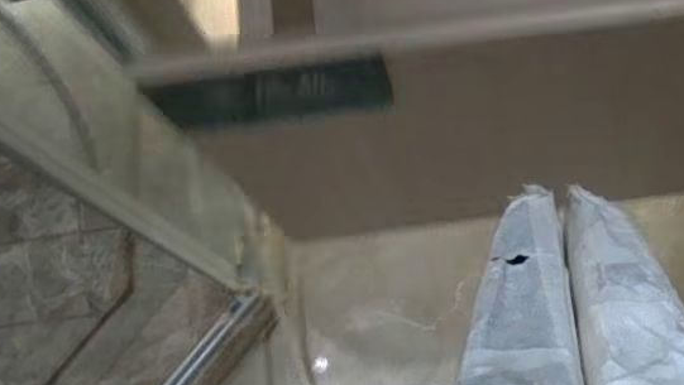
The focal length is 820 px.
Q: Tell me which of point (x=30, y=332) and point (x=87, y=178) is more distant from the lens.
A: Point (x=30, y=332)
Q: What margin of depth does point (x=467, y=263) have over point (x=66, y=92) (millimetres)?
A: 250 mm
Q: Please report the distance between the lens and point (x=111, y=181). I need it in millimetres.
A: 490 mm
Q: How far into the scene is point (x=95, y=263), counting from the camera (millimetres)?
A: 734 mm
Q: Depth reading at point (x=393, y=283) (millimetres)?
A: 718 mm
